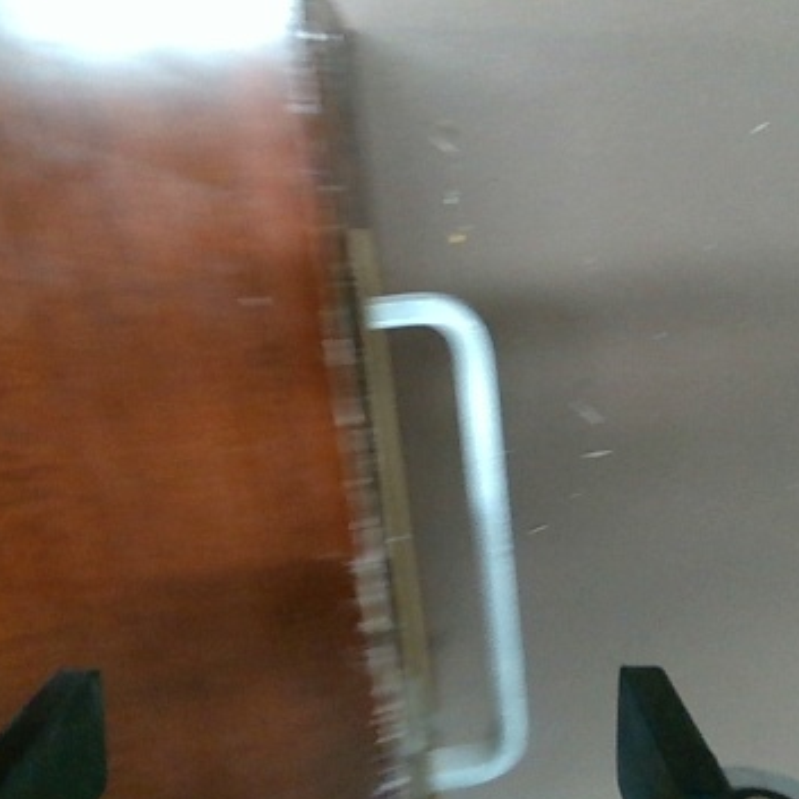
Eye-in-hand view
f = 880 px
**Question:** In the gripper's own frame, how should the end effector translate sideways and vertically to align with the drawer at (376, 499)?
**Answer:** Move 1 millimetre right and 27 millimetres up.

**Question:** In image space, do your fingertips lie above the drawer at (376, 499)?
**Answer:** No.

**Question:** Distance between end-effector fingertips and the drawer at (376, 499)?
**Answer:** I estimate 57 millimetres.

